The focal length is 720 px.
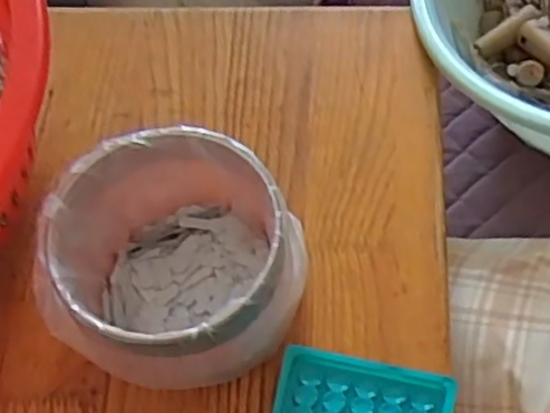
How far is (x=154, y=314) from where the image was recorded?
1.313 ft

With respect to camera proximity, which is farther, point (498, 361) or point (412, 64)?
point (412, 64)

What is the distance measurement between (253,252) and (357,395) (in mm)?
98

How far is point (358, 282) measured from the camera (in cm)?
41.9

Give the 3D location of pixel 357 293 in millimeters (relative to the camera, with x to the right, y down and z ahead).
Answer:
(48, 51, 413)

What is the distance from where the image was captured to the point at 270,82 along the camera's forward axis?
49.2 centimetres

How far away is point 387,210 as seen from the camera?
0.437 m

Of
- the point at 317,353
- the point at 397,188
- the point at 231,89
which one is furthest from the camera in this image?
the point at 231,89

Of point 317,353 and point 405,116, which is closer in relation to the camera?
point 317,353

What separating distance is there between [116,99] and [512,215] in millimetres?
300

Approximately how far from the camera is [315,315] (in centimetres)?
40.8

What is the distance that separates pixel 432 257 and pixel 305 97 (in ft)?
0.465

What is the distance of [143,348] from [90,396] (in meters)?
0.089

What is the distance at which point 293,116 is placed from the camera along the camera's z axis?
479 millimetres

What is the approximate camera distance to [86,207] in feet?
1.224

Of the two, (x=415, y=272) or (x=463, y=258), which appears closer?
(x=415, y=272)

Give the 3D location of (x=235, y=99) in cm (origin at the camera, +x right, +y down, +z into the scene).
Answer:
(-2.5, -7.0, 49.0)

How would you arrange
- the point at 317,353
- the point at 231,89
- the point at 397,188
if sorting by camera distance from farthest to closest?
the point at 231,89 → the point at 397,188 → the point at 317,353

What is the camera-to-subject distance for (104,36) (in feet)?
1.719

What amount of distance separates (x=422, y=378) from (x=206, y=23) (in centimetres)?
29.1

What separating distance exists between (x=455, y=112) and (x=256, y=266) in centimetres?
27.3

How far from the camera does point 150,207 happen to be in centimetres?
41.8

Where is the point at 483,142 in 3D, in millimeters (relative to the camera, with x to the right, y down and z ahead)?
(167, -51, 568)
